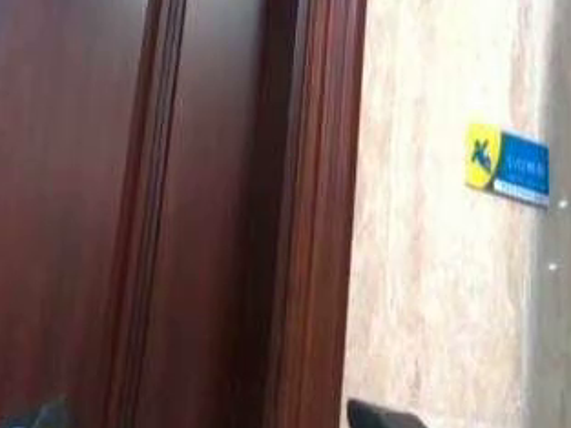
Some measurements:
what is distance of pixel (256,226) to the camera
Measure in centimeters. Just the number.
71.8
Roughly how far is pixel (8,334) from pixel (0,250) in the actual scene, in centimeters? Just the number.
7.1
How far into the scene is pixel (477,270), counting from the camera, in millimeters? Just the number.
741
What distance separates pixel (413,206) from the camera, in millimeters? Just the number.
721
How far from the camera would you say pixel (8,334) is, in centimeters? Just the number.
60.5
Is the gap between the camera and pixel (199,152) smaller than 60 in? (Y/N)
Y
